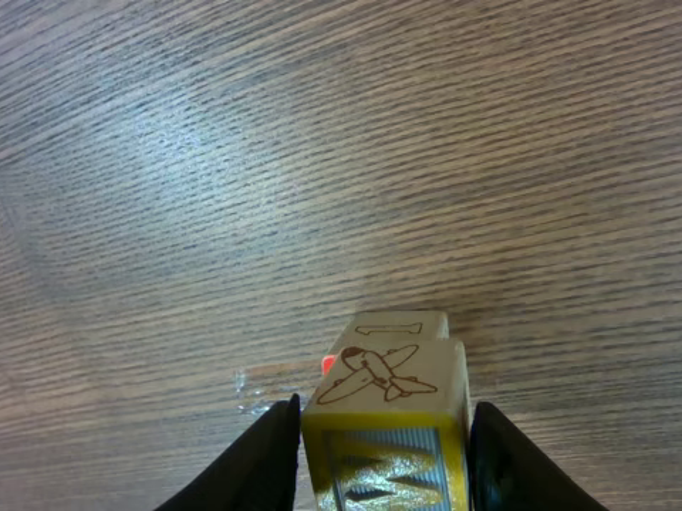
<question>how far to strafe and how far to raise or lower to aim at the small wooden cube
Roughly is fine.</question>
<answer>I'd say 0 centimetres to the right and 1 centimetre up.</answer>
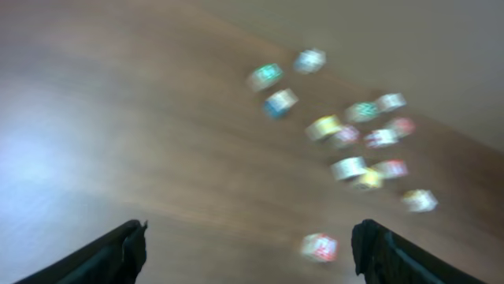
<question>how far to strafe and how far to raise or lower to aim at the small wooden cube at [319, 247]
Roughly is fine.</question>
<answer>I'd say 10 centimetres to the right and 24 centimetres down.</answer>
